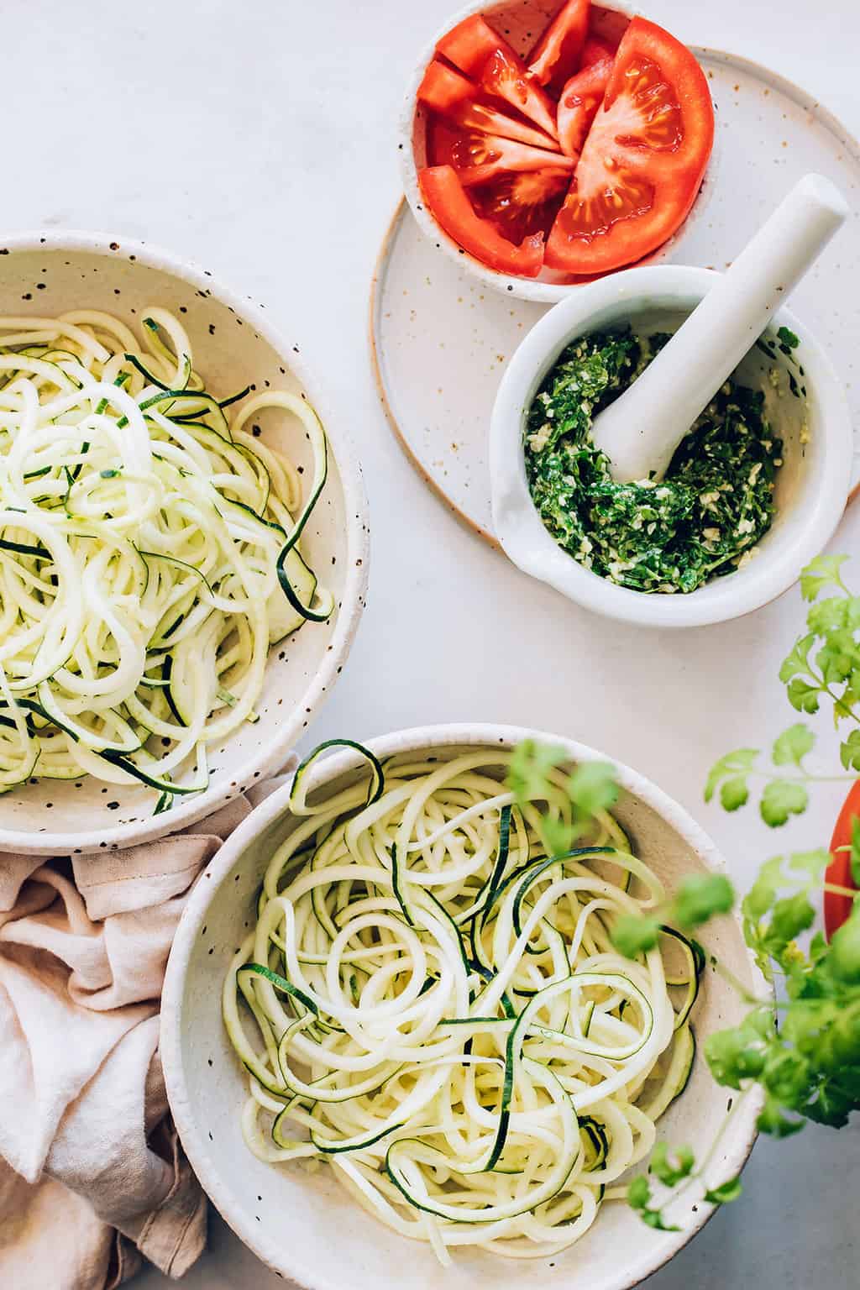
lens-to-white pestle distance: 53.6 cm
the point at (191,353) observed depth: 57.9 cm
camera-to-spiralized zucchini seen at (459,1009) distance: 55.2 cm
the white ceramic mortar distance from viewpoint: 57.9 cm
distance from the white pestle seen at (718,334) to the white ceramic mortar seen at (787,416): 5.5 cm
